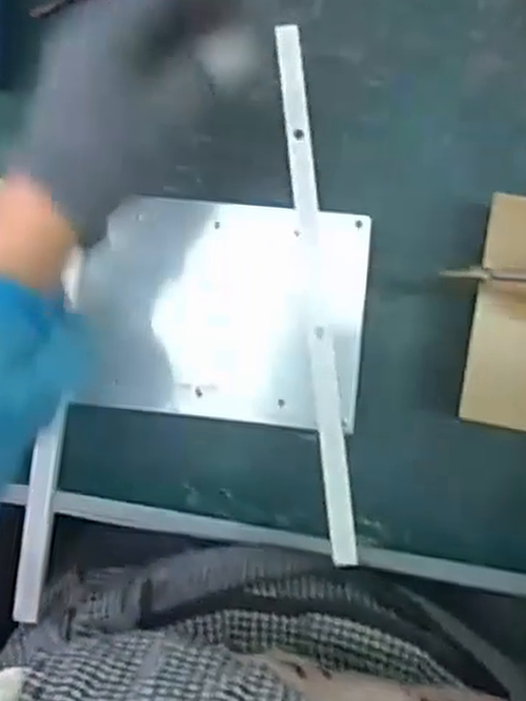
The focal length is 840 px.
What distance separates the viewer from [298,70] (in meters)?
0.453

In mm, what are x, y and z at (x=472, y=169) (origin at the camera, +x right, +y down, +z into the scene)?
(129, -112, 511)

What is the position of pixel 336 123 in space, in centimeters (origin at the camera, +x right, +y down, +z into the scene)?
(4.6, -14.3, 51.1)

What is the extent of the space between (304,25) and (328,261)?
0.164 m

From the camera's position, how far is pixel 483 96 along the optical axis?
50.9cm

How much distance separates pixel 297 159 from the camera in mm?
453

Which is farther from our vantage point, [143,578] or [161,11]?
[143,578]

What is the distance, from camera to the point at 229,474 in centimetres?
52.1

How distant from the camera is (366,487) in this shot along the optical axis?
0.525m

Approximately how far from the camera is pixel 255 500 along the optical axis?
20.50 inches

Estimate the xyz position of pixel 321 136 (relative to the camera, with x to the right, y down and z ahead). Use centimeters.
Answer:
(3.7, -13.5, 51.3)

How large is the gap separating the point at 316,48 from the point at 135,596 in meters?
0.336

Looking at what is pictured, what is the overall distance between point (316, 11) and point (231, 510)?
12.40 inches

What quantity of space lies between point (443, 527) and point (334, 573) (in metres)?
0.087

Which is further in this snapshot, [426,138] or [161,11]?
[426,138]

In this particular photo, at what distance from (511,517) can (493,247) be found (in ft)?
0.497

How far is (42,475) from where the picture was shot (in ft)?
1.530

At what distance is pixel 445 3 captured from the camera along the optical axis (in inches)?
19.95

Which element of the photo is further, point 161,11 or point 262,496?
point 262,496

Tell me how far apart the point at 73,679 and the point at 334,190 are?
0.330 m

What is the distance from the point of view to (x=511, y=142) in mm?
511
